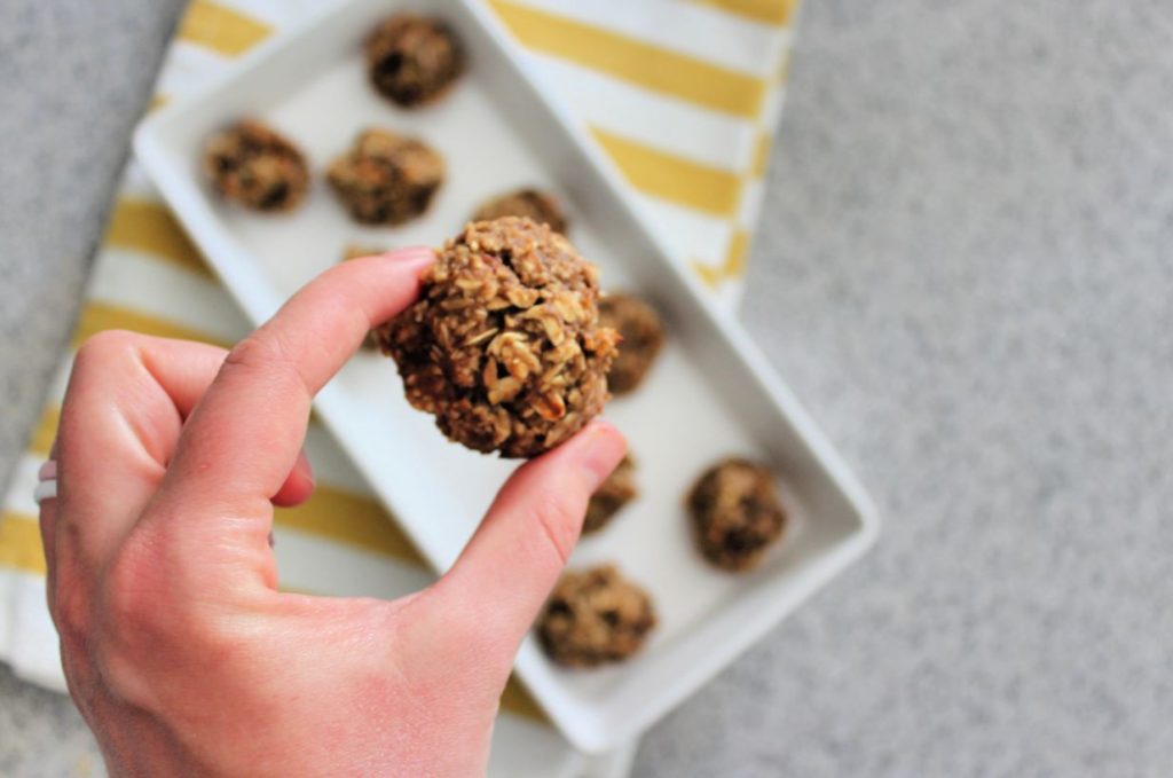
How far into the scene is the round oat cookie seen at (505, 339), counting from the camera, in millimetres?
287 mm

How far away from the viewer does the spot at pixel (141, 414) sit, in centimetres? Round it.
30 cm

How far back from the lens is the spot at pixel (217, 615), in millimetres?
261 mm

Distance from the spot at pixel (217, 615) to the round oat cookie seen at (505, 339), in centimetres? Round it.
7 cm

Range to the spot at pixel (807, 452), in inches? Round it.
16 in

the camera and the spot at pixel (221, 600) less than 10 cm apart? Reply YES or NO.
NO

